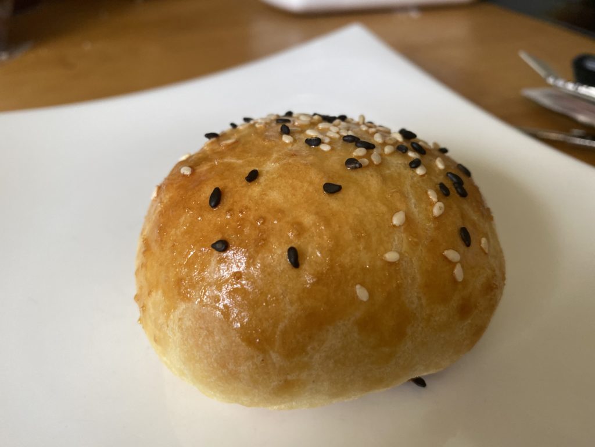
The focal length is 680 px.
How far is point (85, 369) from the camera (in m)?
0.137
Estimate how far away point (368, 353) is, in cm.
12.0
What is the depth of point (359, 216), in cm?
12.3
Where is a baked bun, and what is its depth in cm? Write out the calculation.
Pixel: (316, 261)
Endpoints: (138, 279), (498, 243)
Size in the image = sqrt((498 - 138)^2 + (279 - 243)^2) = 362 px
Actual size: about 6.6 cm
Depth = focal length * actual size / size in the image = 680 * 6.6 / 362 = 12.4 cm
